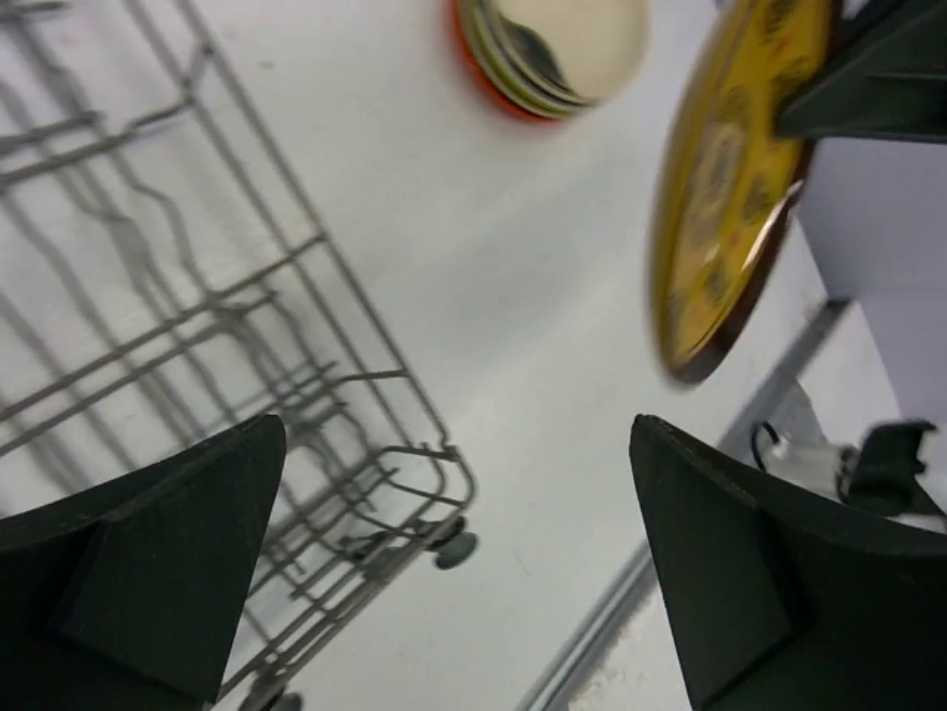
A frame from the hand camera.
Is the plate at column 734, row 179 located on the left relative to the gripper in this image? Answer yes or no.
No
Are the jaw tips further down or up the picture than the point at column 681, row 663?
Up
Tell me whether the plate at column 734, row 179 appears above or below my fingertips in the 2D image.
Above
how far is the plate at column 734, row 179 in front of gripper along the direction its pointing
0.105 m
